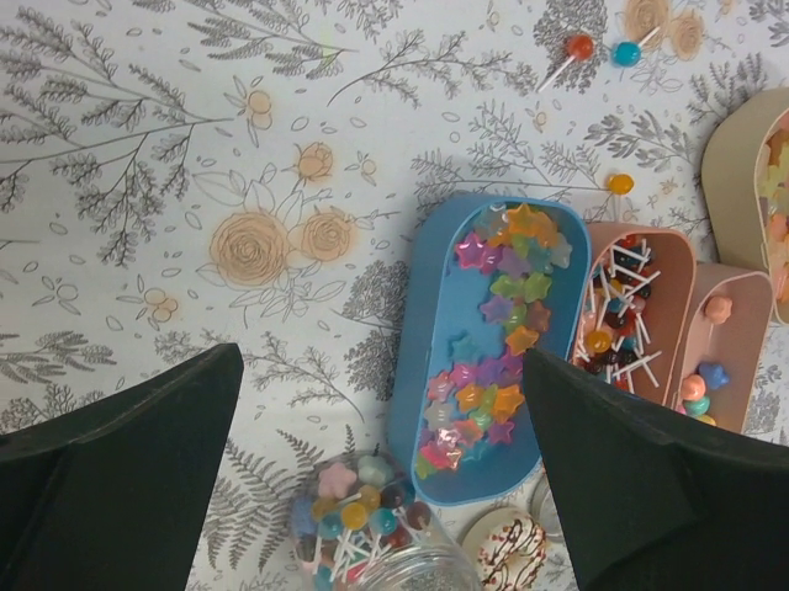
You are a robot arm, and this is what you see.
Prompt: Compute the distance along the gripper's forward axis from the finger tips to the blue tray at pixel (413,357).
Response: 6.9 centimetres.

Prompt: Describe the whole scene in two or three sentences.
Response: Two dark gripper fingers reach in over a white surface printed with flowers and leafy branches. Between and beyond them are several rounded containers, including a blue one with colourful translucent stars and a pinkish one full of small round-headed sticks. A clear container of assorted small pieces sits at the bottom, and a few lollipop-like sticks lie loose at the upper right.

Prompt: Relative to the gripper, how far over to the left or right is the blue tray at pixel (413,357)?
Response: Maybe 1.7 centimetres right.

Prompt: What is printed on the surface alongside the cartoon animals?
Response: No animals; only flowers and leafy plants.

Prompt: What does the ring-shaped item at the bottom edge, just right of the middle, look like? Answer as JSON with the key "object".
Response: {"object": "white donut with brown drizzle"}

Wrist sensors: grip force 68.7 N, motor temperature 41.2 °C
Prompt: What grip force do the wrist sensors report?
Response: The reported grip force is 68.7 N.

